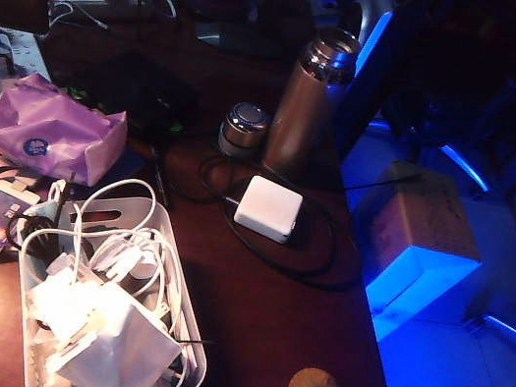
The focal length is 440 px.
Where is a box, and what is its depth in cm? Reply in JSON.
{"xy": [416, 238], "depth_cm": 64.2}
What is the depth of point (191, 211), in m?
0.611
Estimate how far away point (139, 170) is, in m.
0.623
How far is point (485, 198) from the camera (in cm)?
212.5
